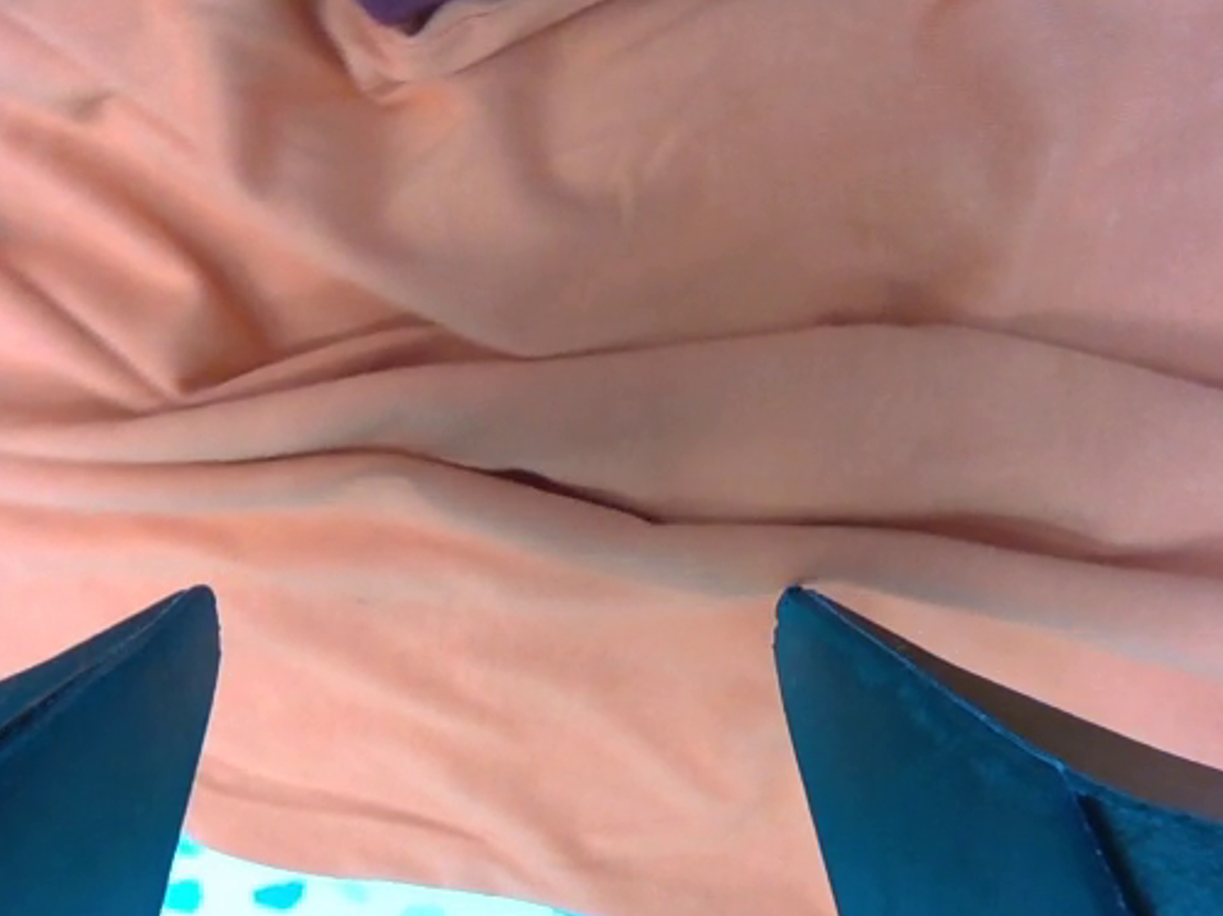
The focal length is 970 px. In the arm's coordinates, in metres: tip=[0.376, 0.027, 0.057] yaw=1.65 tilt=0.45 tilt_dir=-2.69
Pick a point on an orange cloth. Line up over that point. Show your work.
Orange cloth: pixel (804, 236)
Where the gripper would land: (537, 483)
Offset right in the image: about 0.044 m
Offset up in the image: about 0.050 m
Image right, in the arm's axes = (cos(yaw), sin(yaw)) = (cos(1.65), sin(1.65)) = (-0.079, 0.997)
Image up, in the arm's axes = (-sin(yaw), cos(yaw)) = (-0.997, -0.079)
Move = offset right * image right + offset up * image up = 0.044 * (-0.079, 0.997) + 0.050 * (-0.997, -0.079) = (-0.053, 0.040) m
Target = tip + move = (0.376, 0.027) + (-0.053, 0.040) = (0.323, 0.067) m
Distance to move = sqrt((-0.053)^2 + 0.040^2) = 0.066 m
Lined up to begin with (within 0.02 m)? 0.066 >= 0.02, so no
